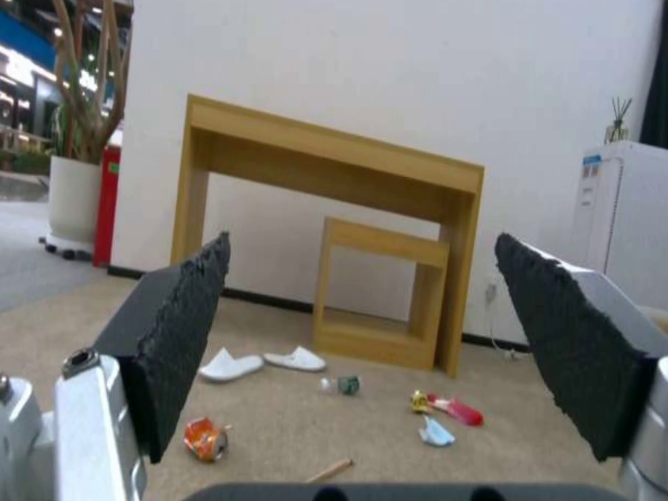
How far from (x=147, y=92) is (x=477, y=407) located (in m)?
2.117

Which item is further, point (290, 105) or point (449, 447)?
point (290, 105)

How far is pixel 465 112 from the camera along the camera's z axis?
7.350 ft

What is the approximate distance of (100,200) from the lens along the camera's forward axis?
2.153 m

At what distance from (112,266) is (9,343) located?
962 millimetres

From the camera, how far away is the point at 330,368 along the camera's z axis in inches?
57.32

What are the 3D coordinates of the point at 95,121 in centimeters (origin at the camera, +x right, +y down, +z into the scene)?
(-158.9, -64.1, 232.2)

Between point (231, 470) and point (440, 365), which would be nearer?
point (231, 470)

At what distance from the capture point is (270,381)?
4.083ft

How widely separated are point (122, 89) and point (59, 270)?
90.7 centimetres

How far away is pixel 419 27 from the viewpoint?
2180 millimetres

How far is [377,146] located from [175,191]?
123.2cm

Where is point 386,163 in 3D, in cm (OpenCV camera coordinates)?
(23.4, -29.6, 159.3)

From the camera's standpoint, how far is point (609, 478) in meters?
1.097

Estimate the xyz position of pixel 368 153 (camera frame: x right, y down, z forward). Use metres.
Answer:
(0.151, -0.328, 1.583)

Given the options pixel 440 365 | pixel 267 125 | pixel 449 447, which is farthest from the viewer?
pixel 440 365

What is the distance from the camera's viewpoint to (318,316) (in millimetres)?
1603

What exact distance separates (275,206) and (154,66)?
36.07 inches

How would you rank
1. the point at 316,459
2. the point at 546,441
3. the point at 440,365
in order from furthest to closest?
1. the point at 440,365
2. the point at 546,441
3. the point at 316,459

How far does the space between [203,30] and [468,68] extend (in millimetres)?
1625

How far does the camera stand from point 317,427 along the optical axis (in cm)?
104.9

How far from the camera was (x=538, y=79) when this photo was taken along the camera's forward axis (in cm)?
228.2
